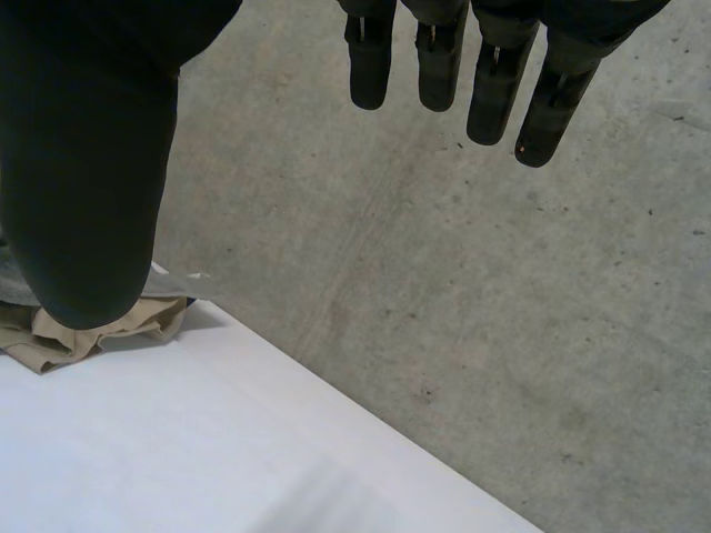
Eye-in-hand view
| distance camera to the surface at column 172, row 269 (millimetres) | 834 |
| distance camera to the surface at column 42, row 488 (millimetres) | 316 |
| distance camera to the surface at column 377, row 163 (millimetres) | 691 |
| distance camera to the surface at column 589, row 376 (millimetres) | 582 |
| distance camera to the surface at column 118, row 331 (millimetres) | 483 |
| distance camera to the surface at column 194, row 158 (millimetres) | 818 |
